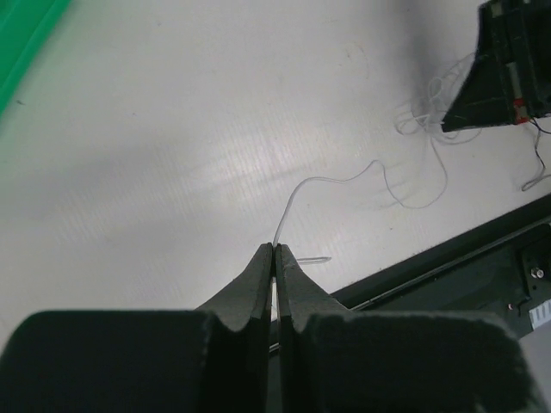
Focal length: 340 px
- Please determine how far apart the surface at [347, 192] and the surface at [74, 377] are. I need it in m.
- approx 0.346 metres
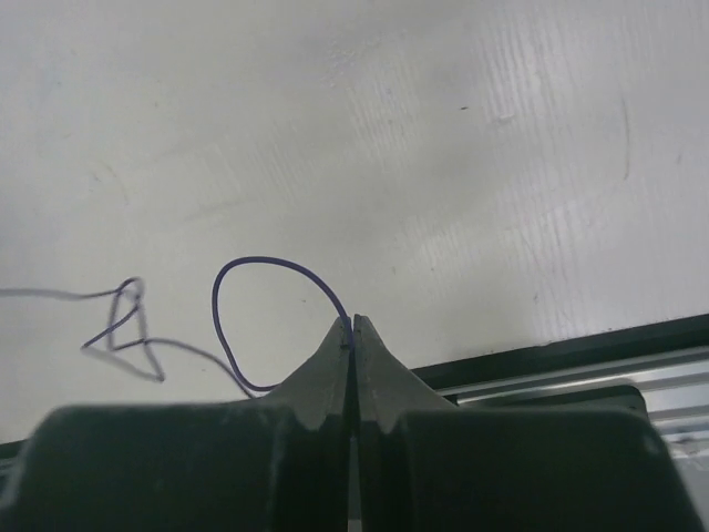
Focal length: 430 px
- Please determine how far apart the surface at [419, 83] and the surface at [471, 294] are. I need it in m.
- approx 0.149 metres
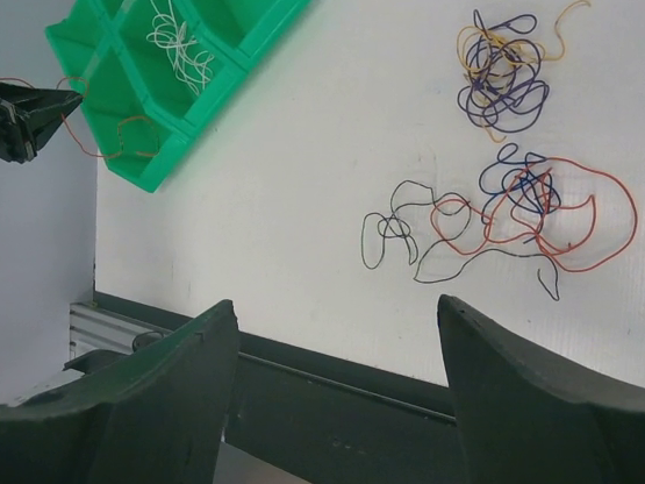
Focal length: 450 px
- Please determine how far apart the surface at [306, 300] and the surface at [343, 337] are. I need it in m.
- approx 0.067 metres
